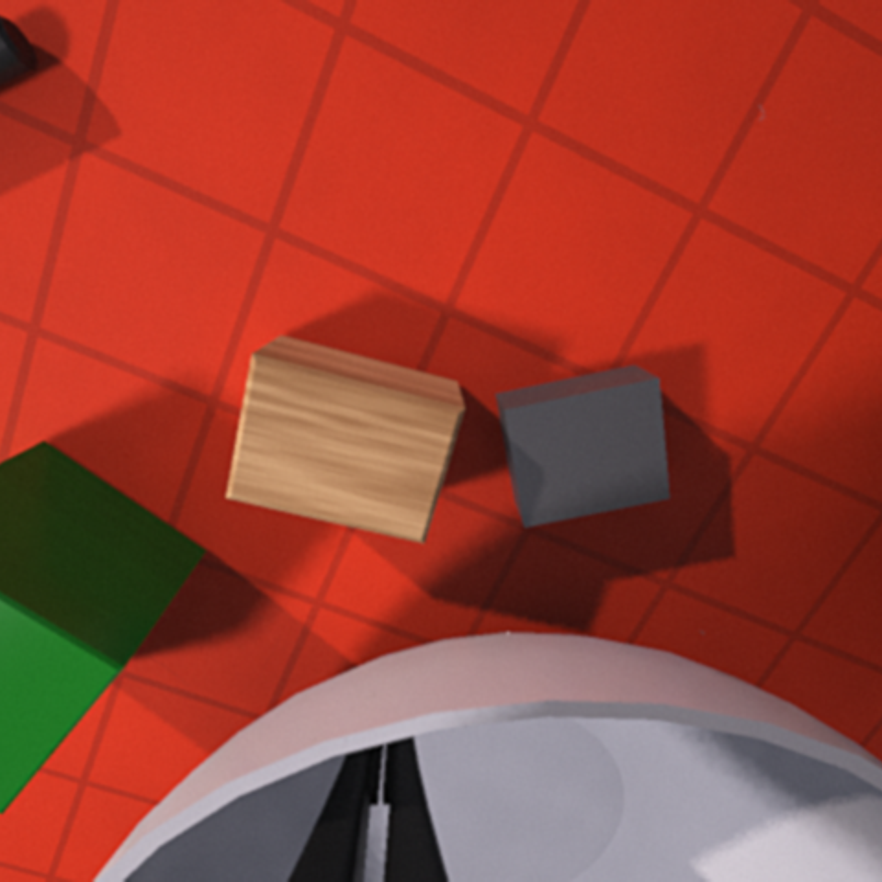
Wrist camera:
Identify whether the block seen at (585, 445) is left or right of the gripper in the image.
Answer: Right
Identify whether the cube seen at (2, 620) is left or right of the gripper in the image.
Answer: Left
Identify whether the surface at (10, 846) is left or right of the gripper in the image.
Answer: Left
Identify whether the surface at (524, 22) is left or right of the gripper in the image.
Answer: Right
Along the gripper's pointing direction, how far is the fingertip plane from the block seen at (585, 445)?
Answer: 0.9 cm
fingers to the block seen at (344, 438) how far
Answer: 6.8 cm
